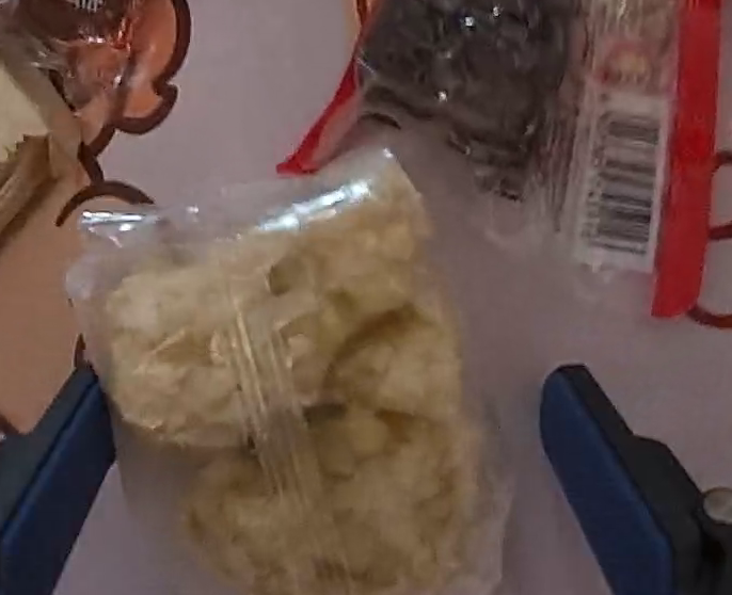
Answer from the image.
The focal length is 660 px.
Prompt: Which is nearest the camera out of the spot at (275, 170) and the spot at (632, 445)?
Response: The spot at (632, 445).

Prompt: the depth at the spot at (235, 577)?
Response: Approximately 10.1 cm.

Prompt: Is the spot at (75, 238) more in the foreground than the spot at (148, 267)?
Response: Nope.

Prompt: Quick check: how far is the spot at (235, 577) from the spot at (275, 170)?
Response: Approximately 8.1 cm.

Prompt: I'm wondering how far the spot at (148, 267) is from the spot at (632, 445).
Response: Approximately 8.3 cm.

